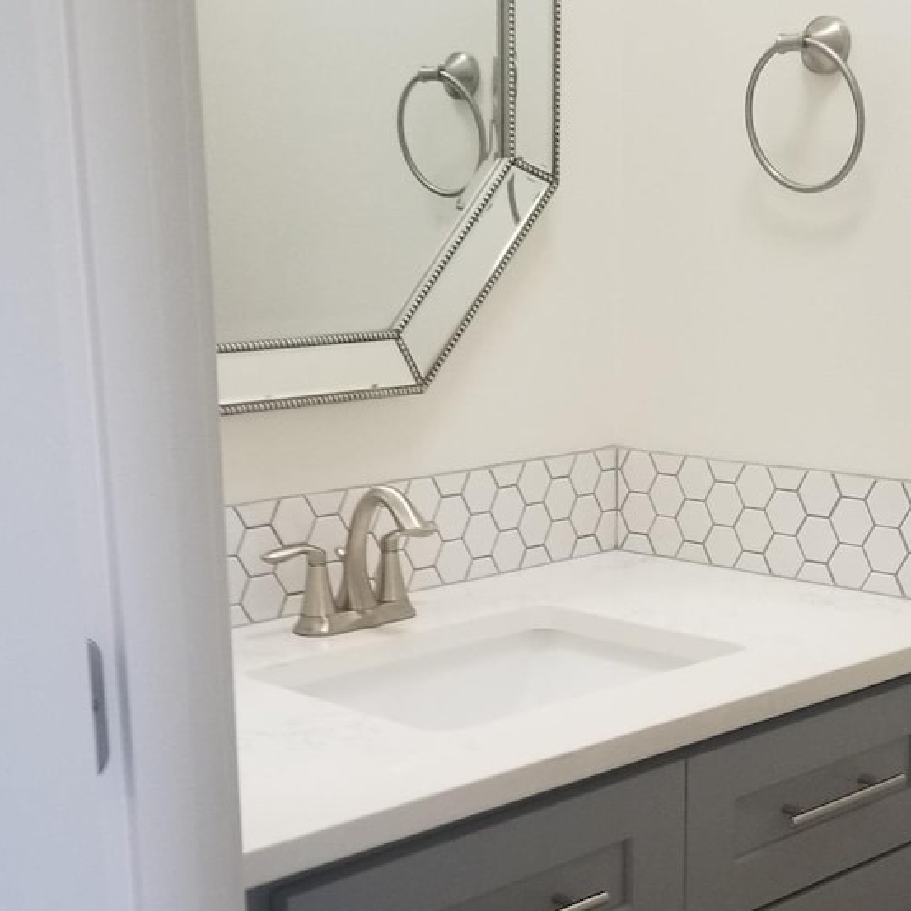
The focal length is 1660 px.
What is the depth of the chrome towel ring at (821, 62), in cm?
186.5
